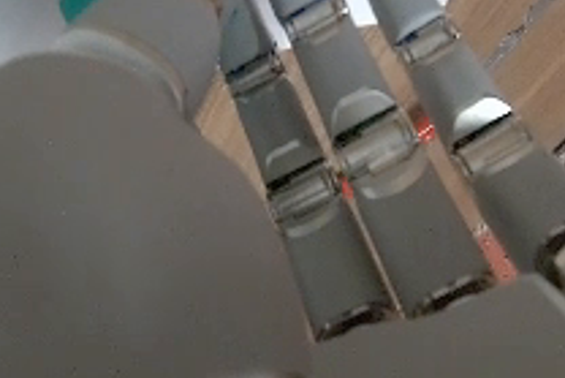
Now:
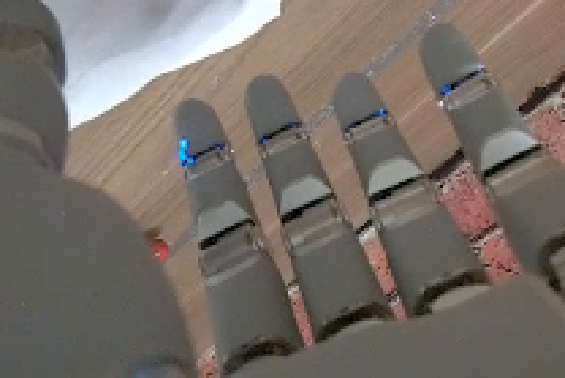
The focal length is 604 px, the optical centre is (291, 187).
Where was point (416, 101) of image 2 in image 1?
out of view
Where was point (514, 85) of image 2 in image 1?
out of view
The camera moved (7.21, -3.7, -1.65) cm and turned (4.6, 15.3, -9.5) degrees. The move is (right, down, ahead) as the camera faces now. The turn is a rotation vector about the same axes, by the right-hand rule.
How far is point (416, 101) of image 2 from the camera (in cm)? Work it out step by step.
Same point in image 1: out of view, so can't triangulate
Estimated depth ~ 43.2 cm
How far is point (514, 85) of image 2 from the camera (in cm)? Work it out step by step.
Same point in image 1: out of view, so can't triangulate
Estimated depth ~ 52.0 cm
